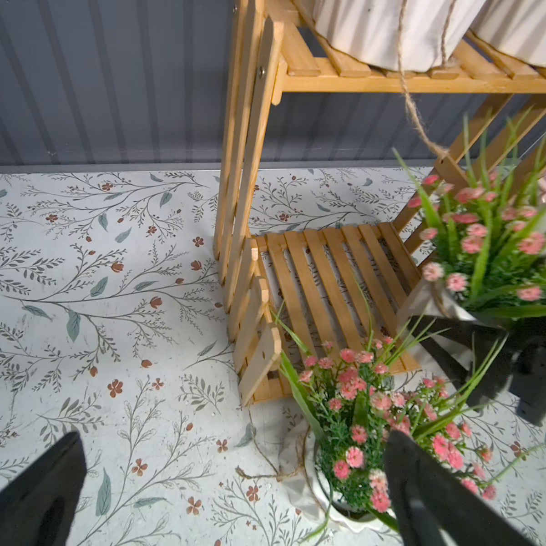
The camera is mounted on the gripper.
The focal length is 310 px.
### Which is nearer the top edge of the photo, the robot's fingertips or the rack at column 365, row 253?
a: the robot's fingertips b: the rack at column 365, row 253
b

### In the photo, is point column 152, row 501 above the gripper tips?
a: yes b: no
b

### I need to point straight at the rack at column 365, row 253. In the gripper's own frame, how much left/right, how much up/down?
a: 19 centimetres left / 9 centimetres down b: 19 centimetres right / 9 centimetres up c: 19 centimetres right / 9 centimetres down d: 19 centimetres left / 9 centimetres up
c

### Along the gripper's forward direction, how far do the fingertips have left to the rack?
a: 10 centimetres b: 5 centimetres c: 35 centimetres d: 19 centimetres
c

